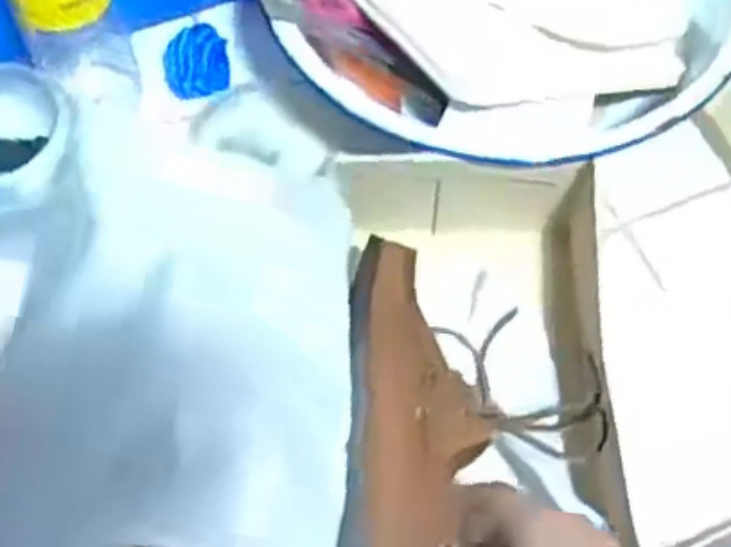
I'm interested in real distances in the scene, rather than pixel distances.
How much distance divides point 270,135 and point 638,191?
0.25 meters

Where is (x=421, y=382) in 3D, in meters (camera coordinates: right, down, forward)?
(0.030, 0.059, 0.542)

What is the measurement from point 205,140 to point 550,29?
0.820 ft

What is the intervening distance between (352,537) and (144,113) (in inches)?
14.39

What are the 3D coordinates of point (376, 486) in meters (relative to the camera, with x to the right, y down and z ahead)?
(0.006, 0.106, 0.503)

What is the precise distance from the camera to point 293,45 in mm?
644

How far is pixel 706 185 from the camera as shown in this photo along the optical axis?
686mm

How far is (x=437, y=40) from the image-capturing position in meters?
0.70

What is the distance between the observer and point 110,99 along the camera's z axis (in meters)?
0.73

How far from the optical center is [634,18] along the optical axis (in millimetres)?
709

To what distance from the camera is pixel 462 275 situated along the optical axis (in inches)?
25.28

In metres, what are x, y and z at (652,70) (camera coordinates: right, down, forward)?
(0.200, -0.141, 0.703)

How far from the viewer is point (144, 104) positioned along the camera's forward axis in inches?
28.88

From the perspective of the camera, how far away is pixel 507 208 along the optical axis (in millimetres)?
649

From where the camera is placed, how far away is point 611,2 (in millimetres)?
711
